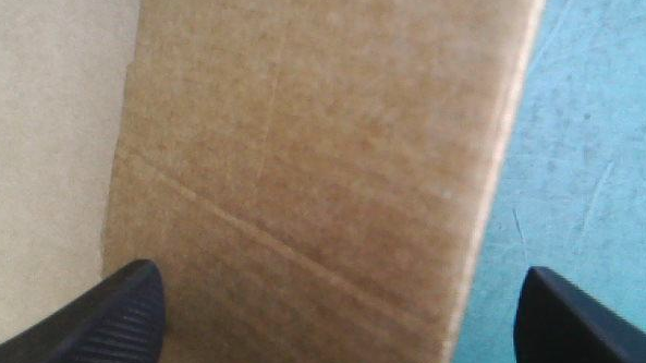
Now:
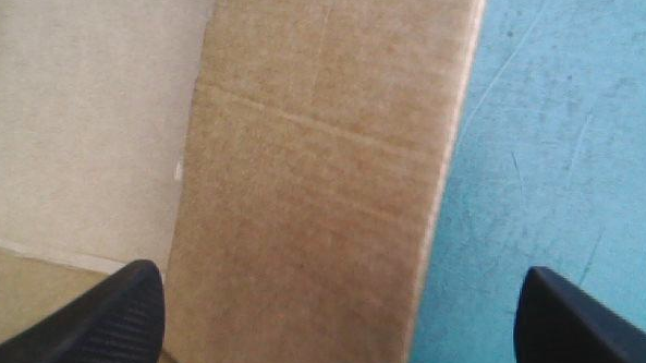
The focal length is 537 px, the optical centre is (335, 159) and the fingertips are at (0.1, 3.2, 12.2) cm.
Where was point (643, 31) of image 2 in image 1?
out of view
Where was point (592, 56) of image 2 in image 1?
[615, 89]
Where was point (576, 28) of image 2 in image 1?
[598, 54]
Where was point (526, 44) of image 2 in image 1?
[534, 73]
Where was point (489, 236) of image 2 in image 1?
[484, 310]
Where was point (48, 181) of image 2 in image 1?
out of view
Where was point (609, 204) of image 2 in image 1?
[628, 271]
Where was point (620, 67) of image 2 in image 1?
out of view
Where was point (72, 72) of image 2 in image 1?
out of view
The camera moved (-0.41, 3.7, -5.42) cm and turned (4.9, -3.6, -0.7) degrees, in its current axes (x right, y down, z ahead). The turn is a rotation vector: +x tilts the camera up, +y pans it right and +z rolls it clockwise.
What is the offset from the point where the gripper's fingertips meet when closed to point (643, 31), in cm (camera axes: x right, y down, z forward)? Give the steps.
In image 1: out of view, so can't triangulate
Depth by eye ≈ 22.9 cm
Right of the camera = (x - centre x) * depth / focal length = (643 - 335) * 22.9 / 537 = 13.1 cm
Down from the camera = (y - centre y) * depth / focal length = (31 - 159) * 22.9 / 537 = -5.5 cm
From the fingertips = (right, down, depth) - fingertips = (13.1, -5.5, 22.9) - (0.1, 3.2, 12.2) = (13.0, -8.7, 10.7) cm
If I closed now, would that point be between the fingertips? no
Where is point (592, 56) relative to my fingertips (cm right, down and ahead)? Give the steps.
In image 1: (615, 89)
Lens distortion: small
With the camera's turn undone = (615, 89) rotated by (-4.9, 3.6, 0.7) degrees = (658, 137)
Parallax in y = 137 - 56 = 81 px
Pixels from centre = 137 - 159 = -22 px
Depth = (focal length * move down - pixels from centre * move ahead) / parallax = (537 * 3.7 - (-22) * (-5.42)) / 81 = (1986.9 - 119.24) / 81 = 1867.66 / 81 = 23.1 cm
Right of the camera ≈ 10.9 cm
Down from the camera ≈ -4.4 cm
From the fingertips = (right, down, depth) - fingertips = (10.9, -4.4, 23.1) - (0.1, 3.2, 12.2) = (10.8, -7.6, 10.9) cm
If I closed now, would that point be between the fingertips? no
